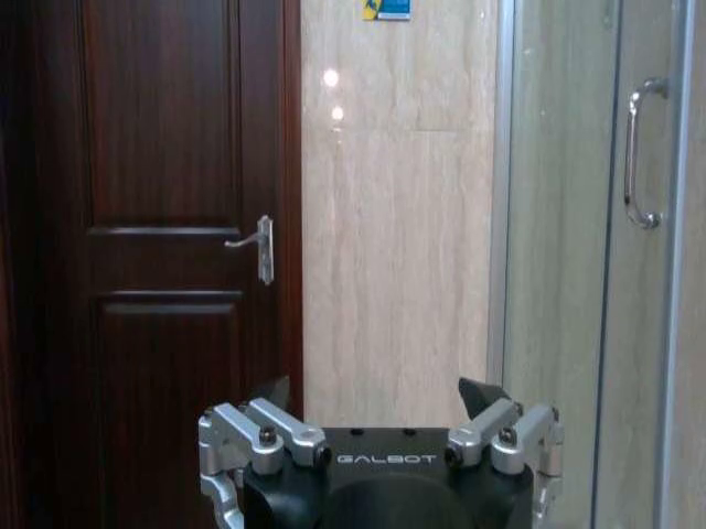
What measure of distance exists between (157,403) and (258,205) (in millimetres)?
529

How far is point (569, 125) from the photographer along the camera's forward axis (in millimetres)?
692

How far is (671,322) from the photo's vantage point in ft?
1.669

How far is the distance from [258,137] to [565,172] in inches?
29.81

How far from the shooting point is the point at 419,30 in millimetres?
904

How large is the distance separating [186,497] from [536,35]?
4.367 feet

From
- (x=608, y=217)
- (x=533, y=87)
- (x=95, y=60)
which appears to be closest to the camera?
(x=608, y=217)

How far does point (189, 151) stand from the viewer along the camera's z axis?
3.264 ft

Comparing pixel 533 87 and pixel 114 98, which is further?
pixel 114 98

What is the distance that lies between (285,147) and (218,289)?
368mm

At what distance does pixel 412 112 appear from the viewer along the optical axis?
91.7 cm

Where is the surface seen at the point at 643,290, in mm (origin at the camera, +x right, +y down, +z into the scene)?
(426, 20, 533)

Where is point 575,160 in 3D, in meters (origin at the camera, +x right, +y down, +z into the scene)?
(0.412, -0.160, 0.678)

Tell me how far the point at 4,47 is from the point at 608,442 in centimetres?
146.7

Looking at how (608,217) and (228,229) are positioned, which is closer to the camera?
(608,217)

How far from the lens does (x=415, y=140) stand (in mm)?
921

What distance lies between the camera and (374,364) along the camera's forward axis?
95.4cm

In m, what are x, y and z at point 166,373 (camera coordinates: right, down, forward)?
(-0.557, 0.219, 1.036)

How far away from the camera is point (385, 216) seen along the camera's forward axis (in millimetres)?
931

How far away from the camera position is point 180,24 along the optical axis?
97.3 cm

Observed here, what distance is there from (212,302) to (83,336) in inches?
14.78

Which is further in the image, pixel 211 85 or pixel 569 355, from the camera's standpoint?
pixel 211 85

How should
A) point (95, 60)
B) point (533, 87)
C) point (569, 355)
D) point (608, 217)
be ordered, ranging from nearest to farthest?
point (608, 217)
point (569, 355)
point (533, 87)
point (95, 60)
